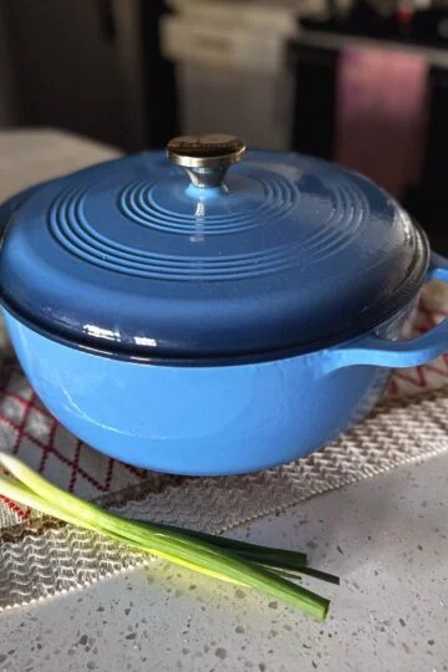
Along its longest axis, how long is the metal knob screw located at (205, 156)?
1.9 inches.
